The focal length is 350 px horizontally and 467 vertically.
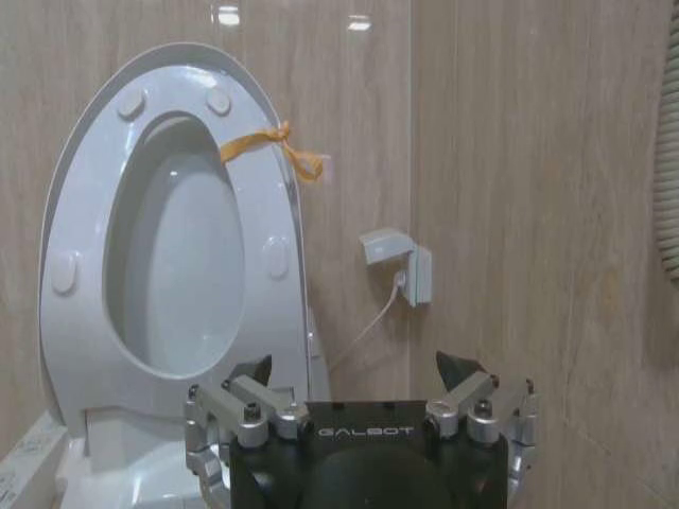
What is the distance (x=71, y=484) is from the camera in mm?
474

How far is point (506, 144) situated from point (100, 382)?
2.172 feet

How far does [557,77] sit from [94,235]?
2.112 ft

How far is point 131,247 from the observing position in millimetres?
519

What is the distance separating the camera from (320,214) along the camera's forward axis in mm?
854

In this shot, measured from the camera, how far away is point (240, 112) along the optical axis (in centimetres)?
52.7

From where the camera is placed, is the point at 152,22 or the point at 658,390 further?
the point at 152,22

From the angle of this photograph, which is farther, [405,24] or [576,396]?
[405,24]

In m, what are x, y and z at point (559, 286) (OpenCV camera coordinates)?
(0.285, 0.025, 0.443)

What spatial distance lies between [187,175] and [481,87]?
0.523 m

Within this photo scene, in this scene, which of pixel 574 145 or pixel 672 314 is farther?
pixel 574 145

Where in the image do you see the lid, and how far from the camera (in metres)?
[175, 266], 0.561 metres

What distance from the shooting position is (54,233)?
478 millimetres

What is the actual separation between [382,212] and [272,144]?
40.5cm

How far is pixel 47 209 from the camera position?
0.493 m

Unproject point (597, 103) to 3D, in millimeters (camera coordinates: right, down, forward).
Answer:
(285, -131, 374)

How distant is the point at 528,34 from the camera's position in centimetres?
48.3

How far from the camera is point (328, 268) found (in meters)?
0.860
